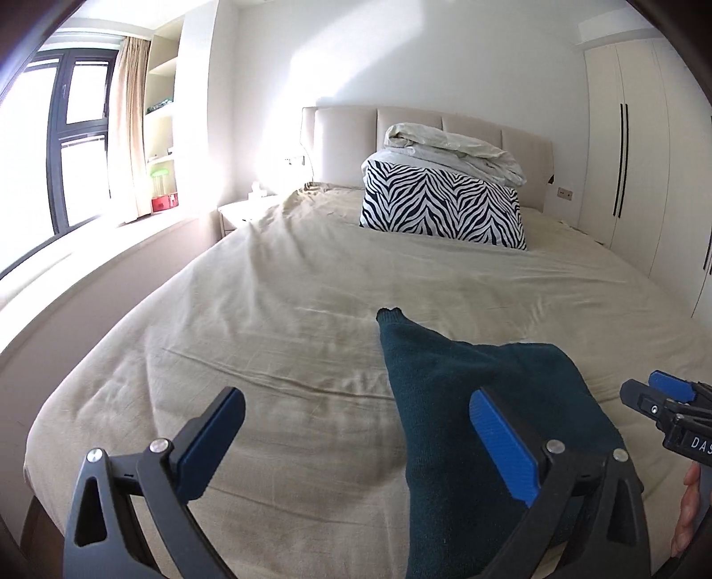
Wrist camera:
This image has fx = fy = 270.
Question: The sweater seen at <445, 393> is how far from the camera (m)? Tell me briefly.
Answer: Depth: 0.21 metres.

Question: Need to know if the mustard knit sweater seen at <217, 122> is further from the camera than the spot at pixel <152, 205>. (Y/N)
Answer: I'd need a view that shows the mustard knit sweater, and this one doesn't.

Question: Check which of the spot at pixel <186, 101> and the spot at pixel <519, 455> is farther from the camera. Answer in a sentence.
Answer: That would be the spot at pixel <186, 101>.

